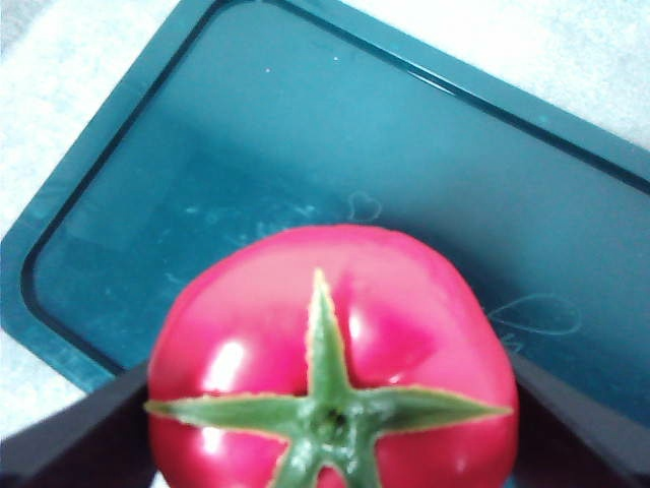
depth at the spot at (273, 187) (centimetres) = 15.6
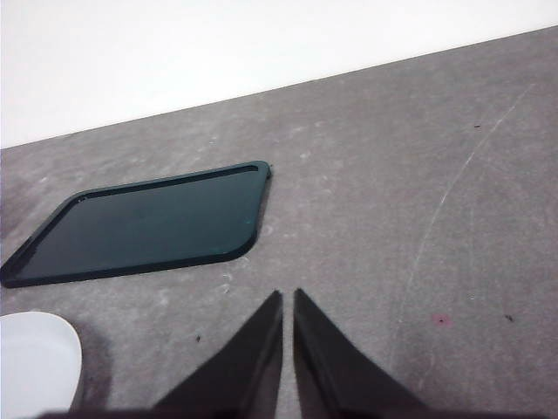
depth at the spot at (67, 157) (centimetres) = 65.6
